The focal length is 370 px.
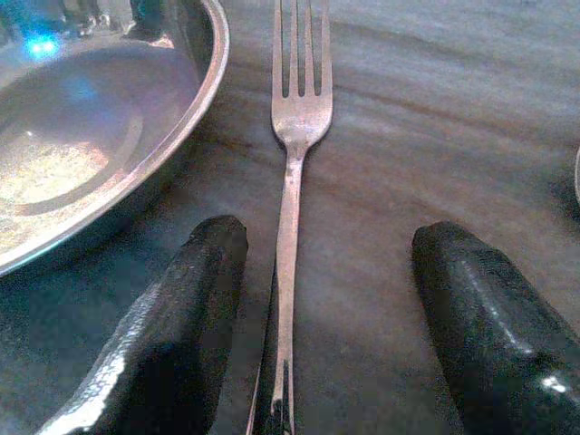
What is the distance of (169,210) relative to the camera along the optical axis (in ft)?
0.399

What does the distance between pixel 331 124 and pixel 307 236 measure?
0.047 meters

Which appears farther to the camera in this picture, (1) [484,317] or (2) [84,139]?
(2) [84,139]

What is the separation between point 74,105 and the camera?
6.22 inches

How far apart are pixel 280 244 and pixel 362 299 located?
2.8cm

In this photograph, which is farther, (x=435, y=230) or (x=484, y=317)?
(x=435, y=230)

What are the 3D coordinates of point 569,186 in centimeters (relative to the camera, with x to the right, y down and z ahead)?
(8.2, -0.7, 10.7)

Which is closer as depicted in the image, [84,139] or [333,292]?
[333,292]

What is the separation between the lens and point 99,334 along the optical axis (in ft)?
0.335

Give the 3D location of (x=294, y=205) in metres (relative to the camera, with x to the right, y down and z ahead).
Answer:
(0.001, -0.001, 0.114)

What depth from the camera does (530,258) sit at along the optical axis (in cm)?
9.6

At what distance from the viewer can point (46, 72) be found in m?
0.167

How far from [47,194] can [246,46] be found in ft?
0.337

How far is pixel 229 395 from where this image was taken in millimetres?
88

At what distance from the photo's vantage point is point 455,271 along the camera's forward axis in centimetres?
7.8

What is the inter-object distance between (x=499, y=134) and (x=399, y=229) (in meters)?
0.050

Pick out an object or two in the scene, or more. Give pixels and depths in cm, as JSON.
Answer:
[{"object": "fork", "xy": [292, 171], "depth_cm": 12.1}]

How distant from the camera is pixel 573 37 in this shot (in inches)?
5.57
